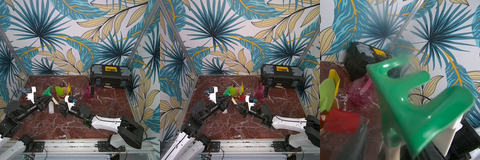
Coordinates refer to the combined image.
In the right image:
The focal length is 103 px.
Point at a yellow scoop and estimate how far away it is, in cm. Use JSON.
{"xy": [334, 77], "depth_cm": 33.1}
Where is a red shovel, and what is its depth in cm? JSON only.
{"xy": [341, 122], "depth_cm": 29.6}
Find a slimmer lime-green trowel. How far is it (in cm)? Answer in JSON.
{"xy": [324, 94], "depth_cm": 33.7}
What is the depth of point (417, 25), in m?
0.837
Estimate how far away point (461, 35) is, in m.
0.655
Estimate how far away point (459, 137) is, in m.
0.205
